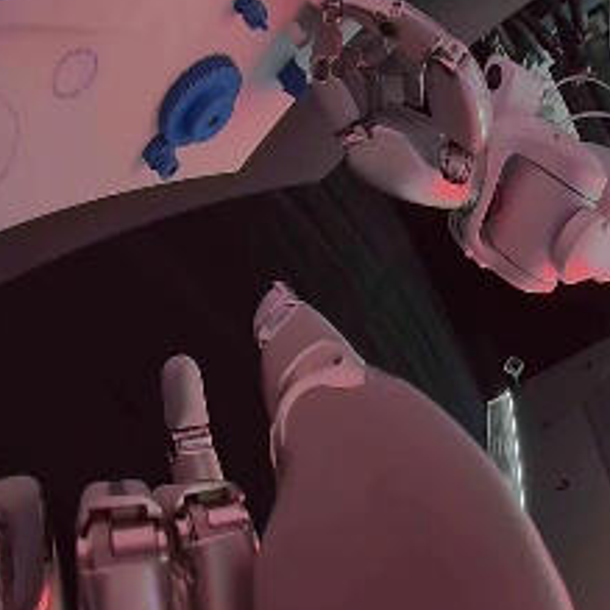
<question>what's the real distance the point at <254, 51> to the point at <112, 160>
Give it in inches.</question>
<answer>4.5</answer>
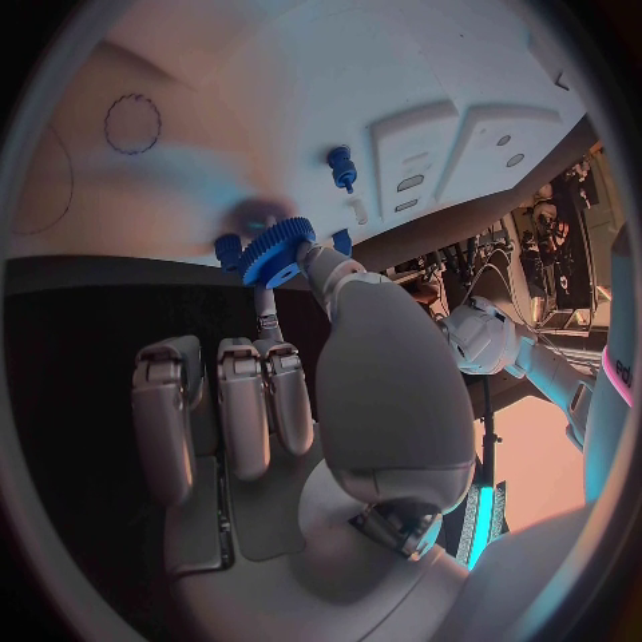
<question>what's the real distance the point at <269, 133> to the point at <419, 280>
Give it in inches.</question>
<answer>66.2</answer>
